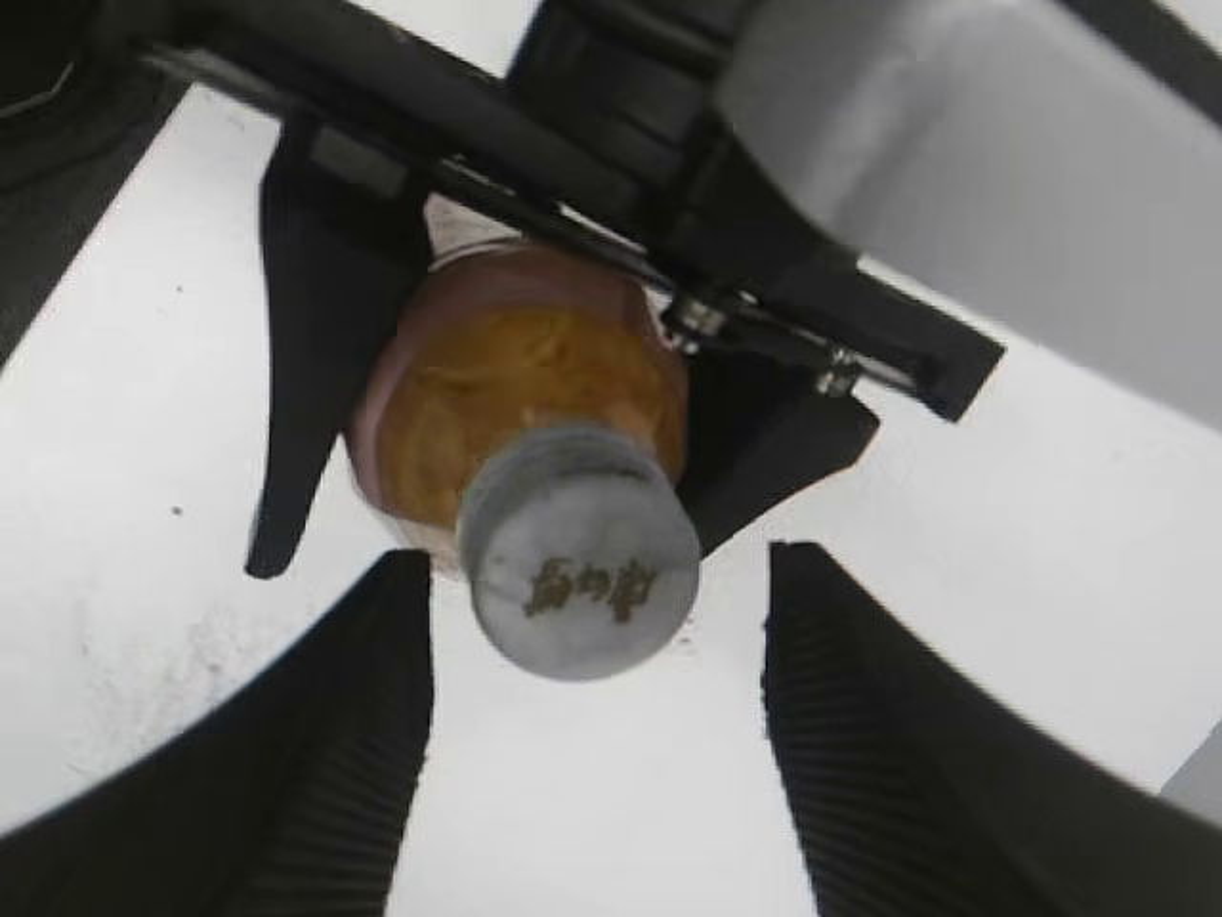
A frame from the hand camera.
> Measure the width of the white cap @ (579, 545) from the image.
about 2.8 cm
